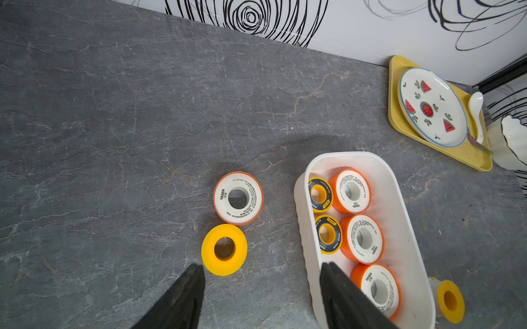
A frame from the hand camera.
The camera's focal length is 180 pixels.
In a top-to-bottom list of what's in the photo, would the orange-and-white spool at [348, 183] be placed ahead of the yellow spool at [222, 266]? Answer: yes
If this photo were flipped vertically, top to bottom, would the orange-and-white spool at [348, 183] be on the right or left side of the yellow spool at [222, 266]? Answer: right
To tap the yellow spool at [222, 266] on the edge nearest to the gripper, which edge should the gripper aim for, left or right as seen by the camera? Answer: right
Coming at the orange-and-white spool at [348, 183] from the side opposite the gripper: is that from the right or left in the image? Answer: right
